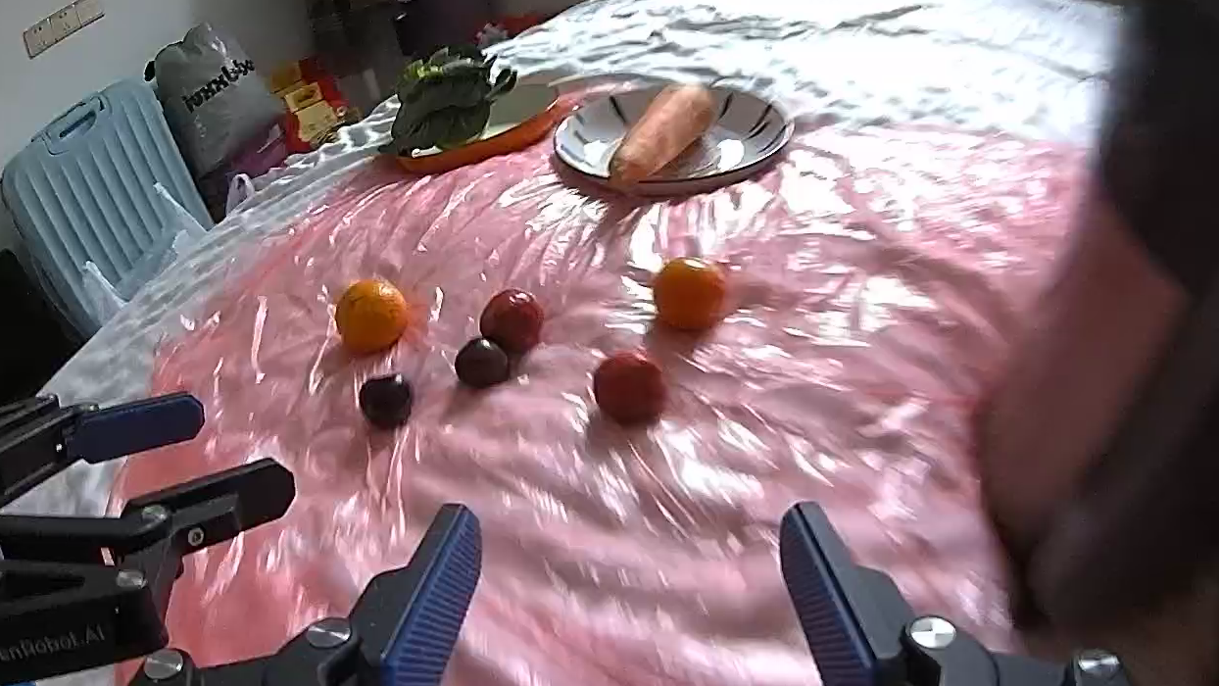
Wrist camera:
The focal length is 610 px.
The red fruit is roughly 0.034 m across.
